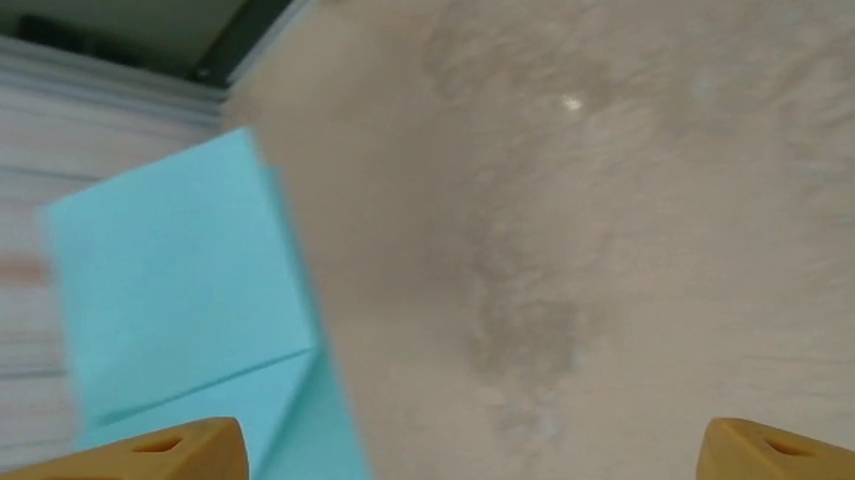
**how far do I still have to push forward to be even with the light-blue paper sheet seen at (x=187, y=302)
(Unit: cm) Format: JSON**
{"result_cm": 12.7}

**Which direction and how far sideways to align the fingertips with the light-blue paper sheet in cm? Format: JSON Count right as positive.**
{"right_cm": -11.6}

